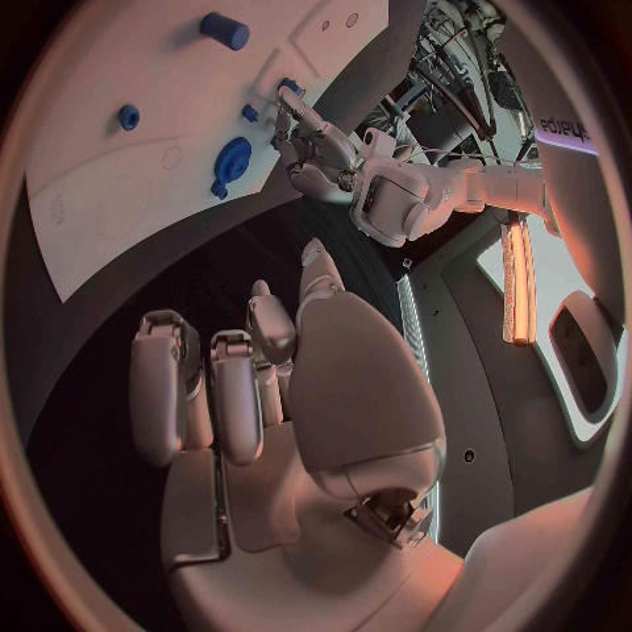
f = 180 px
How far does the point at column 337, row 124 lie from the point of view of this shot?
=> ~39.3 cm.
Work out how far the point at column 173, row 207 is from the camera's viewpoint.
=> ~17.2 cm.
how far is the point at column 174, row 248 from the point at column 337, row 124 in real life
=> ~48.9 cm.
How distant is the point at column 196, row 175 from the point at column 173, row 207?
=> ~4.5 cm.
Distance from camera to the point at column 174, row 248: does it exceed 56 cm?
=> Nope.
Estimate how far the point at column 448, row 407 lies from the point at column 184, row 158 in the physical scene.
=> ~181.9 cm.
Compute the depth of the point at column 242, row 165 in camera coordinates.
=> ~21.0 cm.
